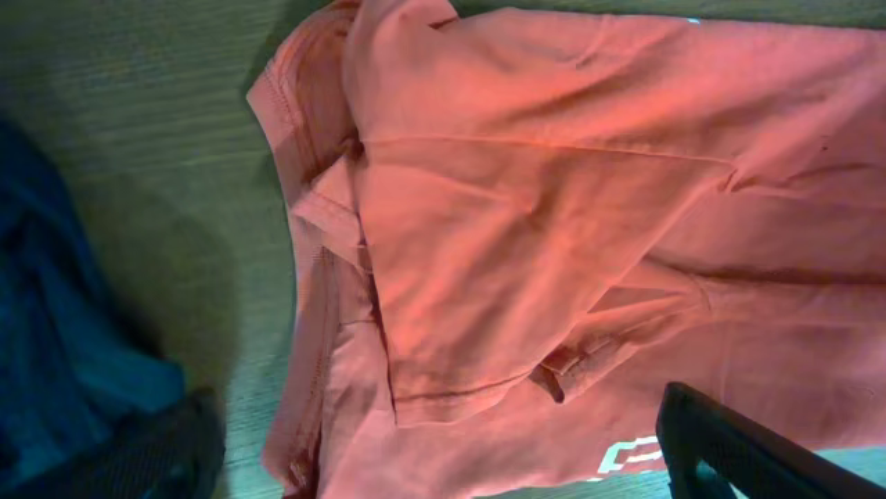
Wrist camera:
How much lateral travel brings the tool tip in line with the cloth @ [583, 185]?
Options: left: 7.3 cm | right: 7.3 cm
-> right: 7.3 cm
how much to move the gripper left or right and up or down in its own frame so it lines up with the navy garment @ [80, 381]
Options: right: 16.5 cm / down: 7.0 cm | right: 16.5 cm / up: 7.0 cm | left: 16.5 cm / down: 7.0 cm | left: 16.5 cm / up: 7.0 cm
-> left: 16.5 cm / down: 7.0 cm
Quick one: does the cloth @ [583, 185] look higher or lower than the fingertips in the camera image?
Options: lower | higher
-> higher
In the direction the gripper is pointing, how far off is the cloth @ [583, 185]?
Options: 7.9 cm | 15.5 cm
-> 15.5 cm
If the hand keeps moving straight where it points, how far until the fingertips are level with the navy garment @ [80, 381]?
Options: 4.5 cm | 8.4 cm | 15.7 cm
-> 8.4 cm
